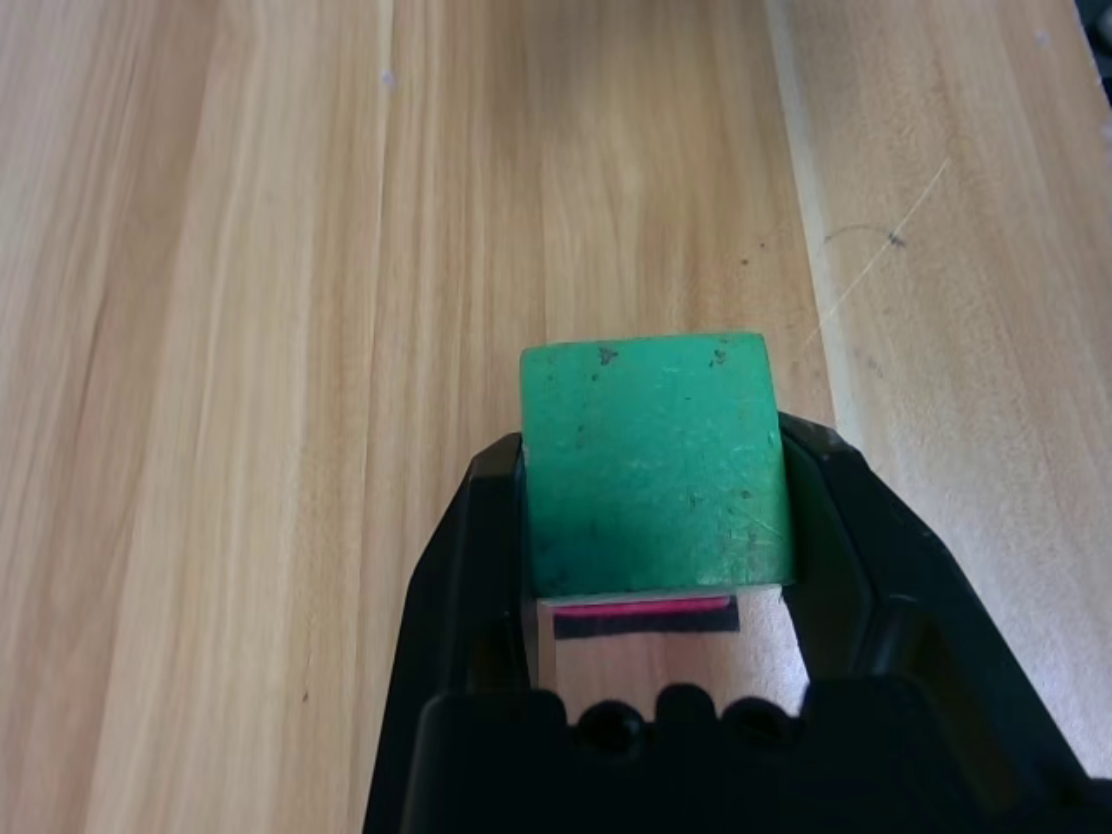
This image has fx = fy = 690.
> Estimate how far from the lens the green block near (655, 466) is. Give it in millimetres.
104
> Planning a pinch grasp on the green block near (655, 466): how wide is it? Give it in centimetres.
3.9
